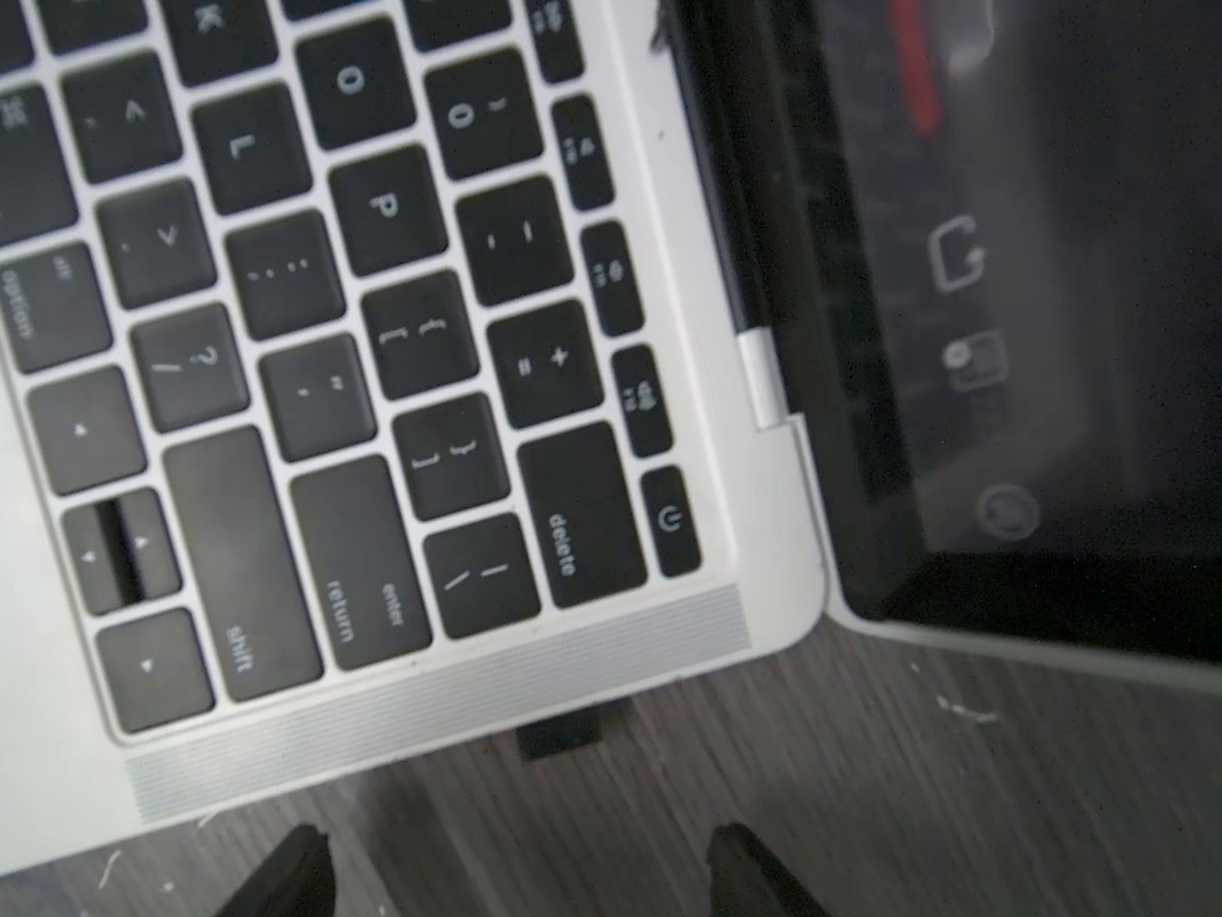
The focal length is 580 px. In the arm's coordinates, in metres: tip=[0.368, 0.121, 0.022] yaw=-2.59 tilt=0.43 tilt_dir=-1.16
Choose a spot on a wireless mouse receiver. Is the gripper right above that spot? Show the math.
Wireless mouse receiver: at (563, 730)
Spot straight below the gripper: (530, 815)
Gap right in the picture ≈ 0.005 m
Gap up in the picture ≈ 0.016 m
Picture right, in the arm's axes = (cos(yaw), sin(yaw)) = (cos(-2.59), sin(-2.59)) = (-0.852, -0.524)
Picture up, in the arm's axes = (-sin(yaw), cos(yaw)) = (0.524, -0.852)
Move = gap right * picture right + gap up * picture up = 0.005 * (-0.852, -0.524) + 0.016 * (0.524, -0.852) = (0.004, -0.016) m
Target = tip + move = (0.368, 0.121) + (0.004, -0.016) = (0.372, 0.105) m
Length of the move = sqrt(0.004^2 + (-0.016)^2) = 0.016 m
Lined up (within 0.02 m)? 0.016 < 0.02, so yes
